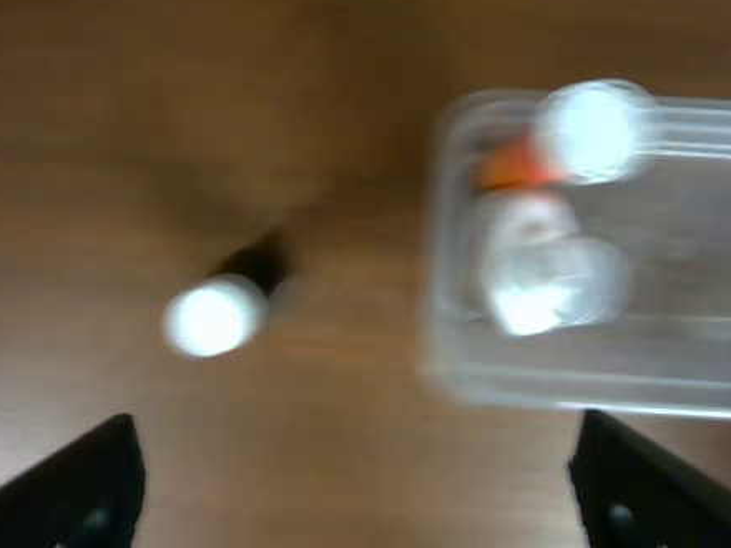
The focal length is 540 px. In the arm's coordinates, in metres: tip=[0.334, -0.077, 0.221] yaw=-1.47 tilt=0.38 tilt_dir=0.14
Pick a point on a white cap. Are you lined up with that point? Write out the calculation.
White cap: at (216, 314)
Where the gripper would land: (368, 276)
Error right in the picture ≈ -0.060 m
Error up in the picture ≈ -0.002 m
Picture right, in the arm's axes = (cos(yaw), sin(yaw)) = (cos(-1.47), sin(-1.47)) = (0.101, -0.995)
Picture up, in the arm's axes = (-sin(yaw), cos(yaw)) = (0.995, 0.101)
Move = error right × picture right + error up × picture up = -0.060 × (0.101, -0.995) + (-0.002) × (0.995, 0.101) = (-0.008, 0.059) m
Target = tip + move = (0.334, -0.077) + (-0.008, 0.059) = (0.326, -0.018) m
Distance to move = √((-0.008)² + 0.059²) = 0.060 m
Lined up (within 0.02 m)? 0.060 ≥ 0.02, so no
